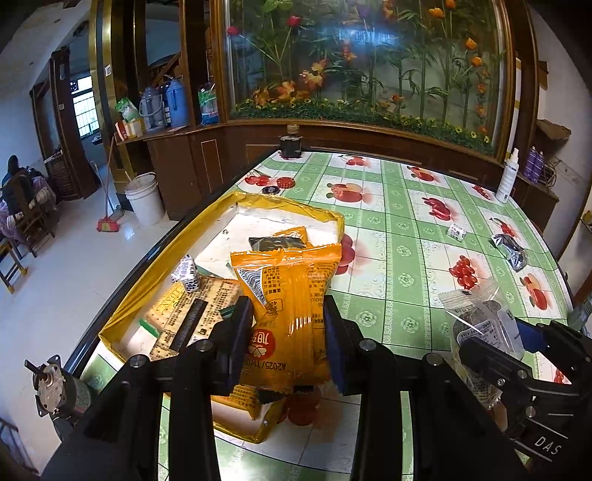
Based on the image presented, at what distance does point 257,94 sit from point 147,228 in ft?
4.481

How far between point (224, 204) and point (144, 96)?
5.047ft

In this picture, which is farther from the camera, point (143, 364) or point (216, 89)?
point (216, 89)

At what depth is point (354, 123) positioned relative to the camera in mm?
1111

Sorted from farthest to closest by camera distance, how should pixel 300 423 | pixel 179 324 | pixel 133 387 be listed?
1. pixel 179 324
2. pixel 300 423
3. pixel 133 387

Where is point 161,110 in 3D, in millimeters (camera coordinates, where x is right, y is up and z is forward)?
(-868, 927, 1233)

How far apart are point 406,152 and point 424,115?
10.72 inches

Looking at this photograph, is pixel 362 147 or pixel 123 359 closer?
pixel 123 359

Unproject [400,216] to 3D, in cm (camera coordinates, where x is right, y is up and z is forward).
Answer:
(21.0, 4.8, 37.5)

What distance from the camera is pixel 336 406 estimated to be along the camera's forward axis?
0.518ft

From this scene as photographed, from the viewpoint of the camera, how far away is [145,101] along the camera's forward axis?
113.4cm

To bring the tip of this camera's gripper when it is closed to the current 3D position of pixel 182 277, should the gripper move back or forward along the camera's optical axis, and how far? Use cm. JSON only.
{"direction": "forward", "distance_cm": 7.0}

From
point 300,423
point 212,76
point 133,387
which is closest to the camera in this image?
point 133,387

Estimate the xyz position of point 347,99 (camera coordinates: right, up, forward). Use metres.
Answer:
(0.355, 0.817, 1.084)

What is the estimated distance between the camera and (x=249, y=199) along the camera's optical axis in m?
0.354

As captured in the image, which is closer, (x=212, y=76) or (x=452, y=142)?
(x=452, y=142)

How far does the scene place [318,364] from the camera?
0.310 ft

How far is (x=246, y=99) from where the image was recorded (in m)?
1.228

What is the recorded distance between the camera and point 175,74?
4.050 ft

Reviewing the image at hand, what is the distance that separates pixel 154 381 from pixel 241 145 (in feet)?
4.837

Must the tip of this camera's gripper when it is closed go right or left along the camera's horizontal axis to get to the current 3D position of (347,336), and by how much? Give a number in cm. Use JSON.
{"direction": "right", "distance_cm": 2.5}

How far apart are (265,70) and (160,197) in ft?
4.214

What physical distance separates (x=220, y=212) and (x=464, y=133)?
1.448 meters

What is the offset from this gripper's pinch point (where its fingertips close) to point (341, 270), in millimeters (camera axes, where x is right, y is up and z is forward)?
(72, 0, 154)

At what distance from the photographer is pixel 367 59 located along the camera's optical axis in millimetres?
883

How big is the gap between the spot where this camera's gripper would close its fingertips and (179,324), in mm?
117

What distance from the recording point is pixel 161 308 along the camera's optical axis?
0.709ft
